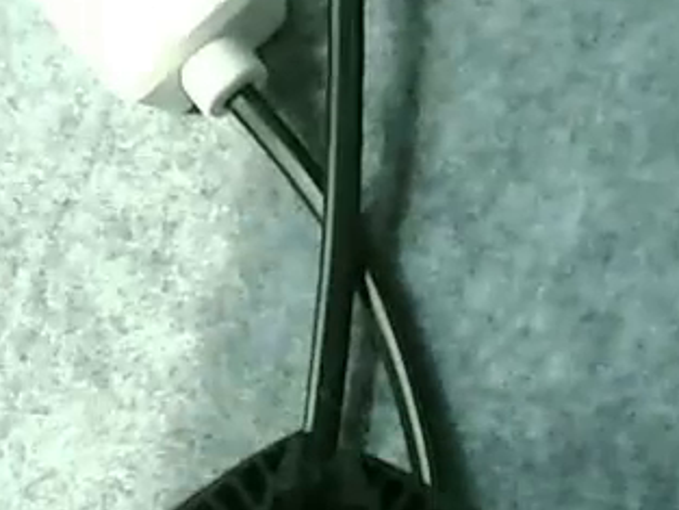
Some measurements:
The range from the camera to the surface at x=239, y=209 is 16.6cm.
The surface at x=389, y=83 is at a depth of 15.6cm.
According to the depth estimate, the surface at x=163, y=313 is 16.9cm from the camera.
